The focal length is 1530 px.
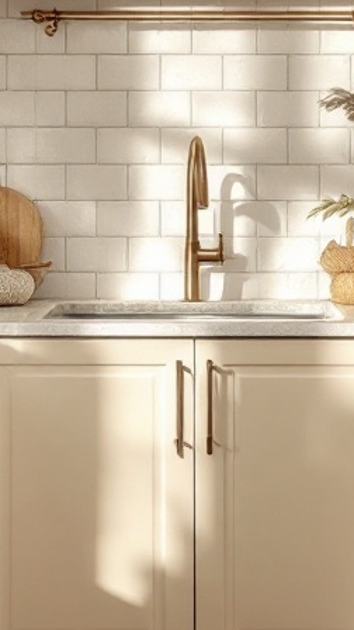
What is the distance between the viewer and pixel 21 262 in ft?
13.8

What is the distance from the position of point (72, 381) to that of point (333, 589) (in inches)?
31.4

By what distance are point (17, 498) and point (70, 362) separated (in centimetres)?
35

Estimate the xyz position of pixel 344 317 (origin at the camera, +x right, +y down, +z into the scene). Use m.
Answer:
(0.41, 0.00, 3.78)

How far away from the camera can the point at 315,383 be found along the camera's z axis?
3662 mm

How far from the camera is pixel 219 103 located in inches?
166

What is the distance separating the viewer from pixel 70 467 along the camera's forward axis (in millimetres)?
3684

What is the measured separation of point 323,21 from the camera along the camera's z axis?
13.7ft

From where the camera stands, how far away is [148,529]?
3.70 metres

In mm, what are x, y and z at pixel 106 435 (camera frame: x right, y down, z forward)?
(-169, 285, 3681)

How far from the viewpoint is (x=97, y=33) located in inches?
165

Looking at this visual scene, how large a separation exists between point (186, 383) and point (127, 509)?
0.33 metres

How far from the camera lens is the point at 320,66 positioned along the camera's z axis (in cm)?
419

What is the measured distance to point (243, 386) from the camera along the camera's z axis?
144 inches

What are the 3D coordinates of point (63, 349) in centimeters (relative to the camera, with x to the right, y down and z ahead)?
(-27, 8, 365)

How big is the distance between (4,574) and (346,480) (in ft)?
2.77

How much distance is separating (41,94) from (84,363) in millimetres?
920

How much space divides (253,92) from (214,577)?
1338mm
